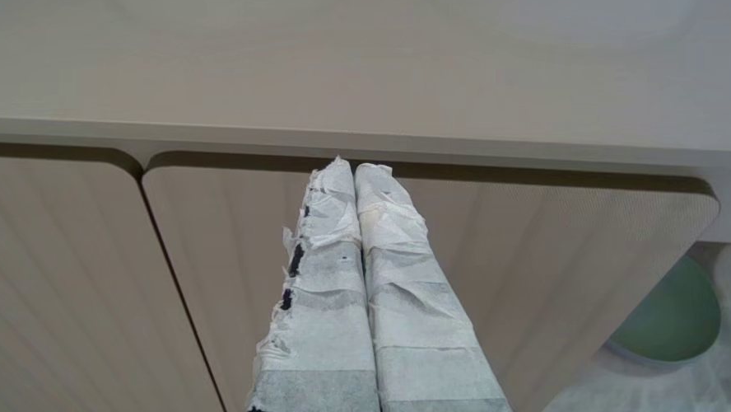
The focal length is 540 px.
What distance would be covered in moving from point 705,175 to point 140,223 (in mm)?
391

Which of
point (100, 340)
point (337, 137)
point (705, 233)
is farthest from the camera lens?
point (100, 340)

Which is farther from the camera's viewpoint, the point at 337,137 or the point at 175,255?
the point at 175,255

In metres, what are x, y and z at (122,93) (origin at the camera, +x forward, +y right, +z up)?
(0.350, -0.166, 0.077)

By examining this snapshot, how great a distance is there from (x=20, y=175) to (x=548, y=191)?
1.196 feet

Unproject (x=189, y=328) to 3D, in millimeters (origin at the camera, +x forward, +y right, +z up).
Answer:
(521, -178, -124)

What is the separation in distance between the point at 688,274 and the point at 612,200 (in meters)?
0.527

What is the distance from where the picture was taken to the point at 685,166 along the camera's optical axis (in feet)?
1.177

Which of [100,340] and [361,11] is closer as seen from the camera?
[361,11]

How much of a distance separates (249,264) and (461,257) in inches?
6.69

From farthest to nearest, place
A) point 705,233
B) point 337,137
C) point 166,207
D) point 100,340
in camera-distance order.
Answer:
point 100,340 → point 705,233 → point 166,207 → point 337,137

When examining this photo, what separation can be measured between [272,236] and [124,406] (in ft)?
1.591

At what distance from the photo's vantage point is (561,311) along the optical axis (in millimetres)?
479

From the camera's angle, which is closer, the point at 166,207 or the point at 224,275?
the point at 166,207

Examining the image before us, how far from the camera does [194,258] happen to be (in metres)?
0.427

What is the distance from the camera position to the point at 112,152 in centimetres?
34.7

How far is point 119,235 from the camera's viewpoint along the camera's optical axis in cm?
40.5

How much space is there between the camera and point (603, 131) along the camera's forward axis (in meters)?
0.352

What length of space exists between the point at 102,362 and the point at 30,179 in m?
0.323

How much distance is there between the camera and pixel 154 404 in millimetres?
694

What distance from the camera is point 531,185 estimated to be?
0.362m

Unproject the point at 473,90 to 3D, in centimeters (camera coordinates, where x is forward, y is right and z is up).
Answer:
(37.4, 7.3, 7.8)

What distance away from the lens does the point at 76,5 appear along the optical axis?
0.420m
